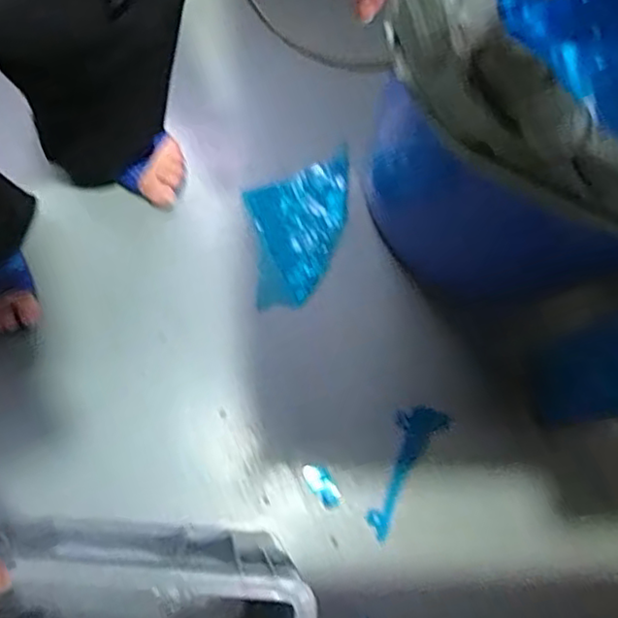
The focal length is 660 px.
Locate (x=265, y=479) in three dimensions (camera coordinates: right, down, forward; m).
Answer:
(-0.059, 0.206, 0.831)

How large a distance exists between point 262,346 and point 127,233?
236mm

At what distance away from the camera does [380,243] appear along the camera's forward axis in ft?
2.95

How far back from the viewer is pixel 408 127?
2.824 feet

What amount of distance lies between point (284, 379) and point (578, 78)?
491 mm

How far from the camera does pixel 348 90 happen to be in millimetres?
908

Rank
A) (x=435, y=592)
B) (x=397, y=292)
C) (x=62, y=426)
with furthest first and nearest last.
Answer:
1. (x=435, y=592)
2. (x=397, y=292)
3. (x=62, y=426)

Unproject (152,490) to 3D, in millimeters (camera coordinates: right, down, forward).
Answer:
(-195, 221, 810)

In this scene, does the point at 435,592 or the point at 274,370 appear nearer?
the point at 274,370

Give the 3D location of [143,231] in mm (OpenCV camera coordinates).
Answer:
(-226, -107, 865)

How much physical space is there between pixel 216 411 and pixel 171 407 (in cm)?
5.8

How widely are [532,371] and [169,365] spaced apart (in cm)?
44.2

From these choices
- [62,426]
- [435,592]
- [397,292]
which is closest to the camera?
[62,426]

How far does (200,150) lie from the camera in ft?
2.92

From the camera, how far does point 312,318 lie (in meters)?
0.89

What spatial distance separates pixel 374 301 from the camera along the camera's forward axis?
895 mm

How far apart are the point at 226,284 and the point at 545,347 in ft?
1.27

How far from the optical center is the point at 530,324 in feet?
2.84

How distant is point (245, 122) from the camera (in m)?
0.91

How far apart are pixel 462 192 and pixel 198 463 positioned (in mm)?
464

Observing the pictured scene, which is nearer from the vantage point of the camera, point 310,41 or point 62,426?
point 62,426

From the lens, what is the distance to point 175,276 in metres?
0.87
